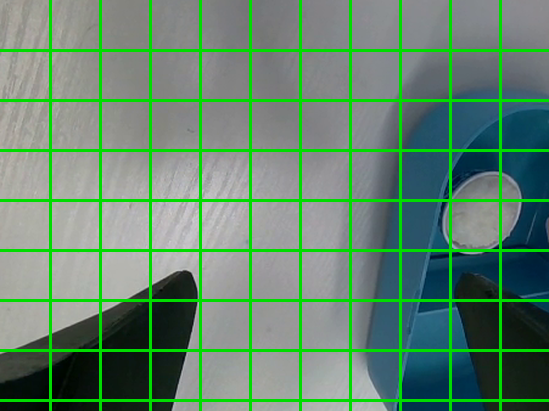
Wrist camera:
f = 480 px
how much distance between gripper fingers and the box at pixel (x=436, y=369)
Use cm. about 17.7 centimeters
